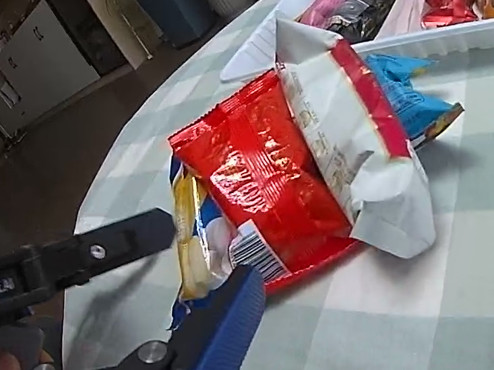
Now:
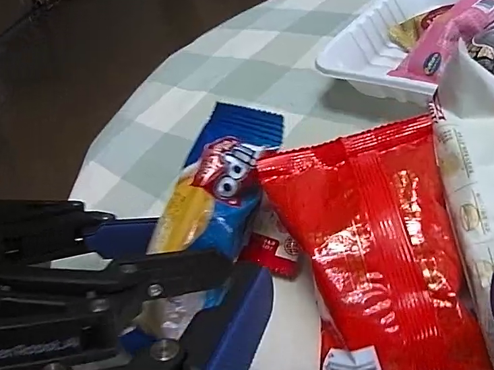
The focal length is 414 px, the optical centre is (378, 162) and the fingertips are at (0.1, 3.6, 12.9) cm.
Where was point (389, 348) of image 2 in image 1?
[264, 220]
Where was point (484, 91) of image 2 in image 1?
[305, 38]
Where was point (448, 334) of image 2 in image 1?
[303, 199]
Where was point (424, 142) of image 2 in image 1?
[275, 88]
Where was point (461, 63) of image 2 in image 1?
[281, 27]
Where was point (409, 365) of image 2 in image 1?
[283, 230]
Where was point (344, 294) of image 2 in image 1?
[229, 196]
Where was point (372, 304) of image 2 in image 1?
[247, 195]
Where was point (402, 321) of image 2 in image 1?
[269, 200]
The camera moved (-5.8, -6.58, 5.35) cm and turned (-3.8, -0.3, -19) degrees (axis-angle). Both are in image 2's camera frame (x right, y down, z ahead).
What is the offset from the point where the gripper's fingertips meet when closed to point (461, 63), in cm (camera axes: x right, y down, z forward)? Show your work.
Match in image 1: (281, 27)
Lens distortion: small
With the camera's turn undone = (281, 27) rotated by (3.8, 0.3, 19) degrees = (336, -28)
Disparity in x = 336 - 461 = -125 px
Pixels from centre = 336 - 378 = -42 px
Depth = (focal length * move right - pixels from centre * move ahead) / disparity = (414 * (-5.8) - (-42) * 5.35) / (-125) = (-2401.2 - (-224.7)) / (-125) = -2176.5 / (-125) = 17.4 cm
Right of the camera ~ 3.7 cm
Down from the camera ~ -4.3 cm
Offset = (right, down, depth) - fingertips = (3.7, -4.3, 17.4) - (0.1, 3.6, 12.9) = (3.6, -7.9, 4.5) cm
If I closed now, would that point be between the fingertips? no
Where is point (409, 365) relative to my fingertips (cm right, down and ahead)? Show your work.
Match in image 1: (283, 230)
Lens distortion: too large to triangulate
Depth by eye ~ 12.7 cm
Right of the camera ~ 1.1 cm
Down from the camera ~ 6.8 cm
Offset = (right, down, depth) - fingertips = (1.1, 6.8, 12.7) - (0.1, 3.6, 12.9) = (1.0, 3.2, -0.2) cm
If I closed now, would that point be between the fingertips? no
